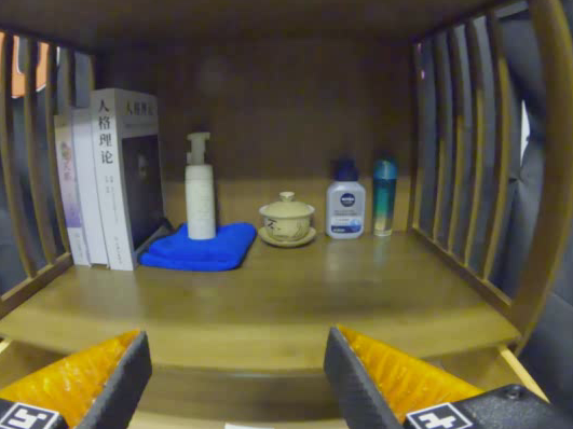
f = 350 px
Could you tell me how far apart the spot at (239, 108) and the brown wooden countertop near (257, 307) really are?
About 35.9 cm.
Depth-wise, the brown wooden countertop near (257, 307) or the spot at (239, 108): which comes first?
The brown wooden countertop near (257, 307).
The spot at (230, 272) — depth?
About 43.9 cm.
